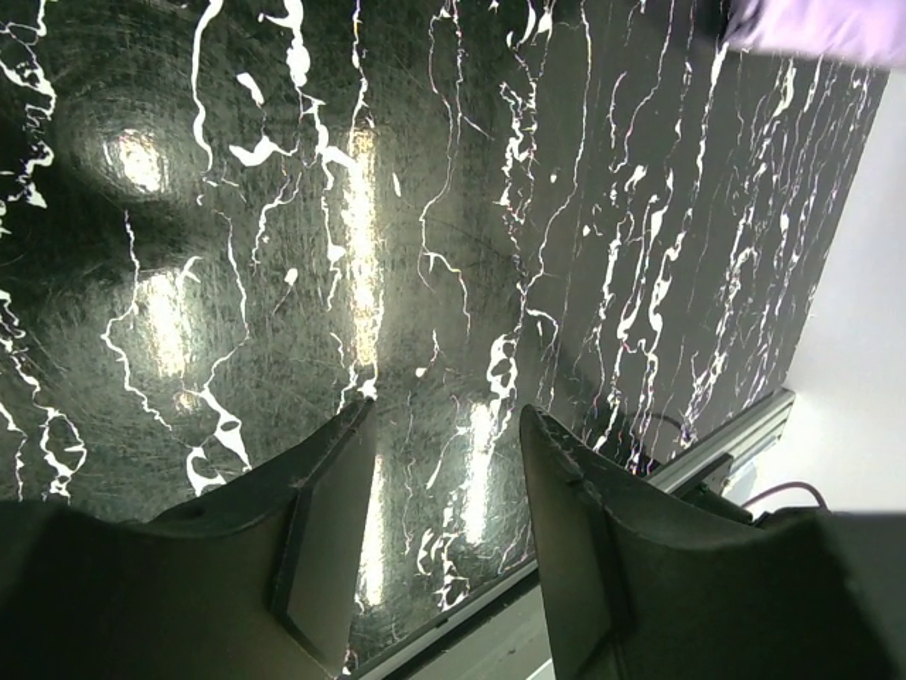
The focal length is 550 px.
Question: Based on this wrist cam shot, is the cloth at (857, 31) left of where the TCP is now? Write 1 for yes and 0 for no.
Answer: 0

